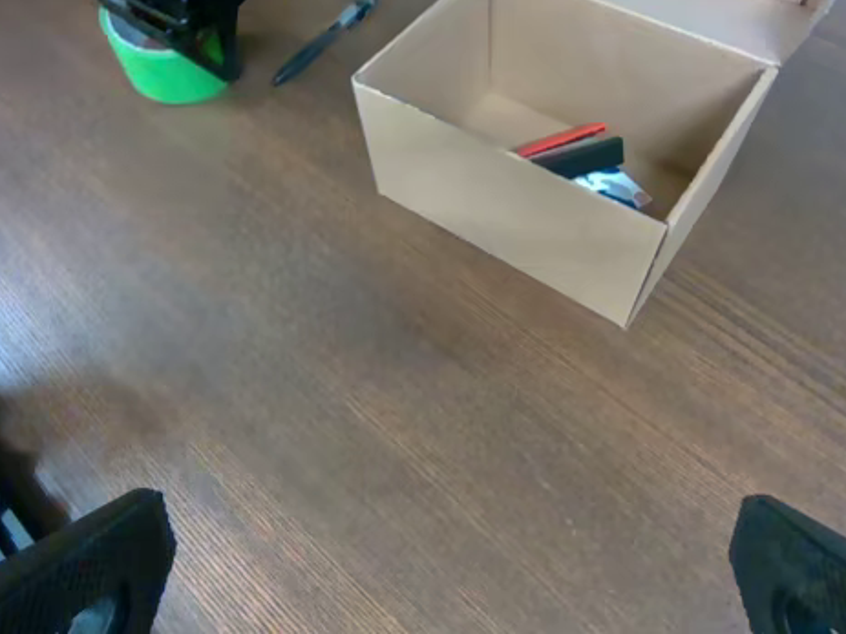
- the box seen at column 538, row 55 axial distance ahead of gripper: 37.1 cm
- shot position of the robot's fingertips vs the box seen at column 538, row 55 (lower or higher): lower
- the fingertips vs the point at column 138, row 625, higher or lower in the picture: higher
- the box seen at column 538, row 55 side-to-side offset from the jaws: 5.6 cm right
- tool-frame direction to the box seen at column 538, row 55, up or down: up
